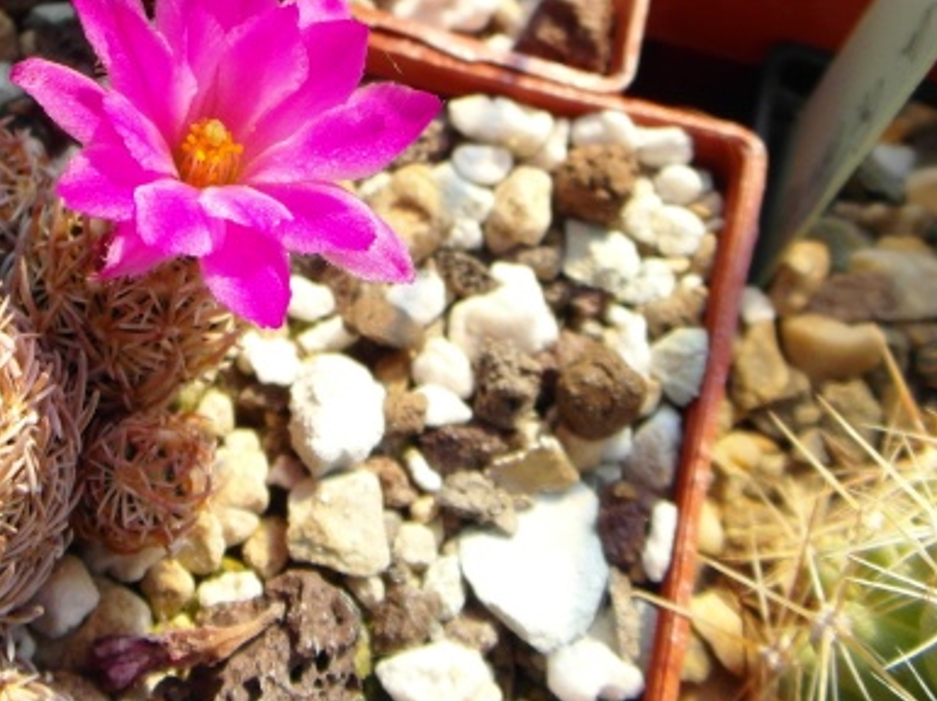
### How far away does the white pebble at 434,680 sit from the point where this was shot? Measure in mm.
Approx. 131 mm.

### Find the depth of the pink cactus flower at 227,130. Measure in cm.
Approx. 11.7 cm.

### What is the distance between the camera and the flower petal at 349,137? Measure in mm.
Approx. 115 mm.

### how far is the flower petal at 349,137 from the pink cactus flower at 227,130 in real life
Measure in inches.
Approx. 0.3 in.

